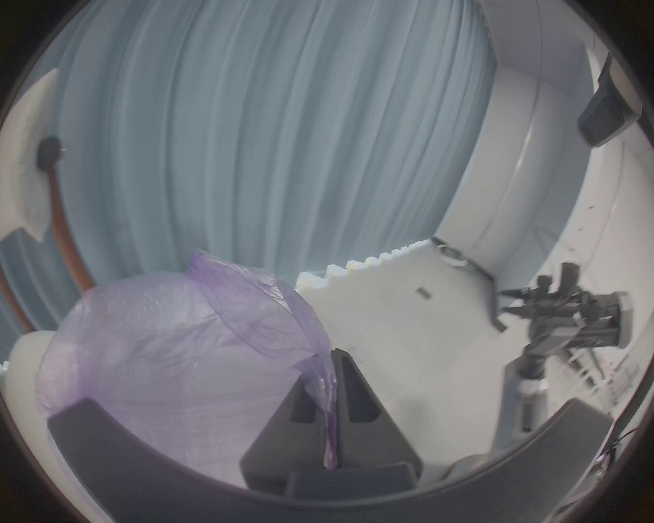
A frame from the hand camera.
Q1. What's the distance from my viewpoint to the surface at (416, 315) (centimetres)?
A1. 101.7 centimetres

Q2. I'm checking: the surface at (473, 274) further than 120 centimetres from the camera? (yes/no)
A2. Yes

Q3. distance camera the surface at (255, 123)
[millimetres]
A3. 384 millimetres

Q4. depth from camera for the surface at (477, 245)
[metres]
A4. 1.838 metres

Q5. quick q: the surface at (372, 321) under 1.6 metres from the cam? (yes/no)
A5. Yes

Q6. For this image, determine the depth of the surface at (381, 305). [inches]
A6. 39.8 inches

